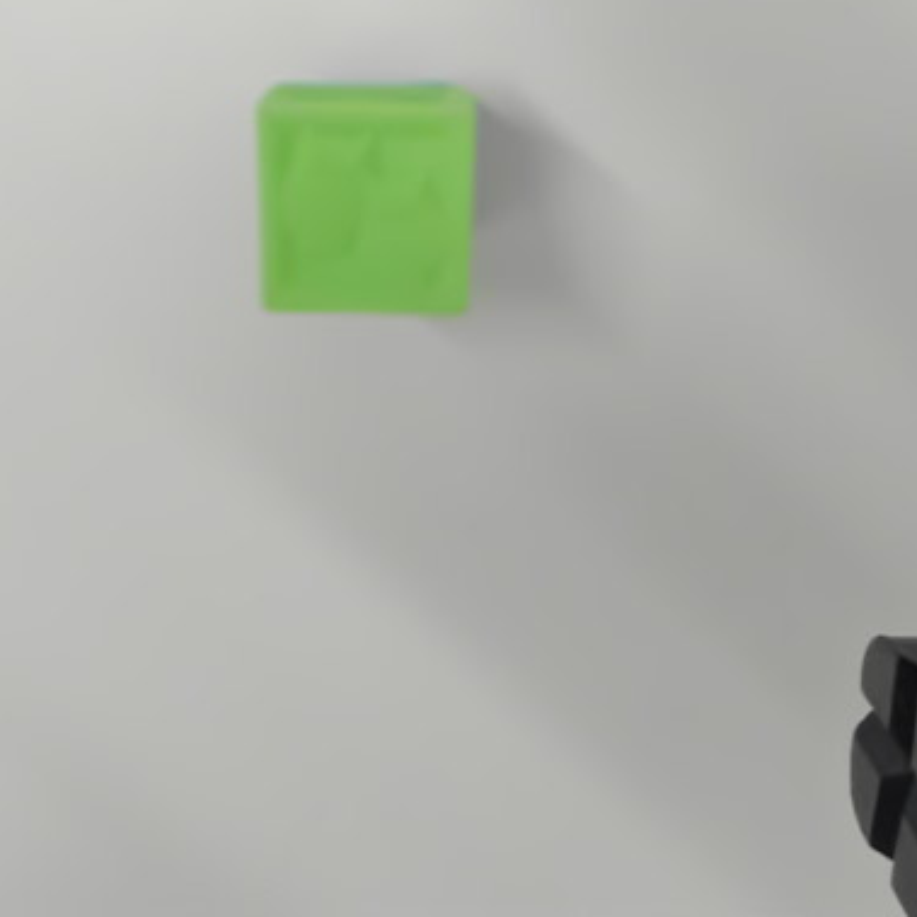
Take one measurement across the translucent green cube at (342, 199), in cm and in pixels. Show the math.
Physical span ≈ 5.3 cm
Edge pixels: (262, 199), (473, 199)
Apparent span = 473 - 262 = 211 px
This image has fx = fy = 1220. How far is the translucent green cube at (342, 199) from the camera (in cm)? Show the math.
Distance from the camera = focal length · physical span / apparent span = 1220 · 5.3 / 211 = 30.6 cm
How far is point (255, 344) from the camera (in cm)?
42.7
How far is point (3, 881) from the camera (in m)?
0.49
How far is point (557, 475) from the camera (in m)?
0.44
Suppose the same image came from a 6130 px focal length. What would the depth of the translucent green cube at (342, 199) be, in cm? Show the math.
Distance from the camera = focal length · physical span / apparent span = 6130 · 5.3 / 211 = 154.0 cm
